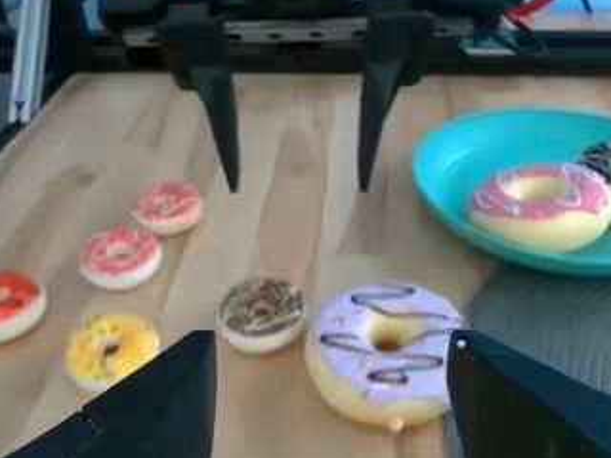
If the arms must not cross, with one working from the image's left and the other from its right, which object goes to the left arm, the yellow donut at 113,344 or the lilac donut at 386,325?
the yellow donut
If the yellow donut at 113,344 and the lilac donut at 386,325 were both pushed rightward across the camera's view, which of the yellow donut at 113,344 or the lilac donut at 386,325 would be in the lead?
the lilac donut
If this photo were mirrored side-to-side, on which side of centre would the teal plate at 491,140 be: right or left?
left
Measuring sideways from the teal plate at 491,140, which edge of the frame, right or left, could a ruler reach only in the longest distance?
left
